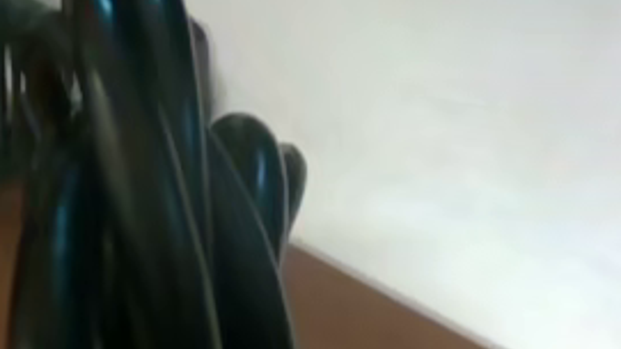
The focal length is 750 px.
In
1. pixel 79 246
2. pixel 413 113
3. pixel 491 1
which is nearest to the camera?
pixel 79 246

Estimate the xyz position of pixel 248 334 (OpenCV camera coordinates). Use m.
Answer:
(-0.006, 0.016, 0.074)

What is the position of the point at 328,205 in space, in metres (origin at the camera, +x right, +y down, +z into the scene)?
(0.015, 0.029, 0.694)

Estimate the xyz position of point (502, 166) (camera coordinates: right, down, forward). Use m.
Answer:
(0.140, -0.005, 0.569)

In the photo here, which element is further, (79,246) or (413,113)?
(413,113)

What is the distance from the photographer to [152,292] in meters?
0.067

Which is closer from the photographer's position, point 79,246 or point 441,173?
point 79,246

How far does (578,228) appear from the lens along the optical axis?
0.553 metres

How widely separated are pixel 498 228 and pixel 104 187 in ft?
1.809

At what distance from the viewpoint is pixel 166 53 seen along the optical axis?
0.075 meters

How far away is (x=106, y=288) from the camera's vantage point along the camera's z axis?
0.223 feet

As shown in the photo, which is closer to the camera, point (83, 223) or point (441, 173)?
point (83, 223)

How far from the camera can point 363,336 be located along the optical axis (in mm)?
646

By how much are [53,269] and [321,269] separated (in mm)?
655

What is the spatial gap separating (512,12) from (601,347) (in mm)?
262

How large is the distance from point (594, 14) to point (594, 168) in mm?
104

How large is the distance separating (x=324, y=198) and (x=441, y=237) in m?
0.118

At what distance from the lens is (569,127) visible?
1.730ft

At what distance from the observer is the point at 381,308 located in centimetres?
67.6

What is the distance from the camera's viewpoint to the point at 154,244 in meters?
0.068

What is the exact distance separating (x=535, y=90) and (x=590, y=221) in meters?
0.101

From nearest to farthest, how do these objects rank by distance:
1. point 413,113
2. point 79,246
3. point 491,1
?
point 79,246
point 491,1
point 413,113

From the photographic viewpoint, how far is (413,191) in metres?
0.629
